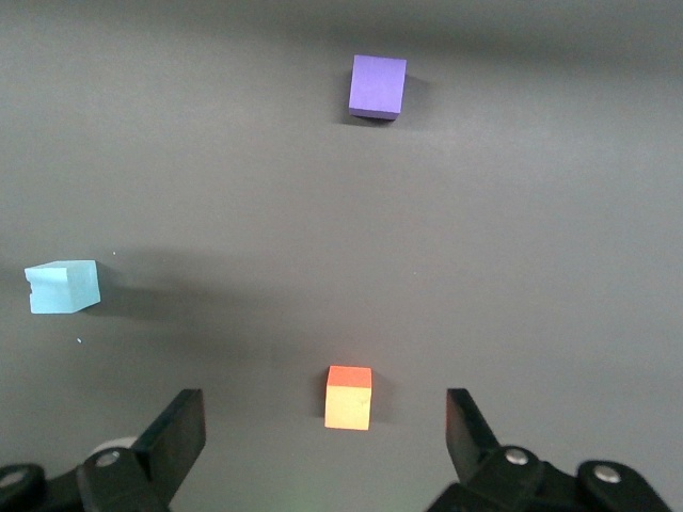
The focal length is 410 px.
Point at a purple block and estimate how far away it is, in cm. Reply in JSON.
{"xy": [378, 86], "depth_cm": 48.1}
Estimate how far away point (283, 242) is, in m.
0.58
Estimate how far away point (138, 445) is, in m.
0.12
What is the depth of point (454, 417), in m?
0.14
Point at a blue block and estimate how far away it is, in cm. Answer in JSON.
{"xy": [63, 286], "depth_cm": 54.3}
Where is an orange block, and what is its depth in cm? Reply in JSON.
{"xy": [349, 397], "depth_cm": 55.4}
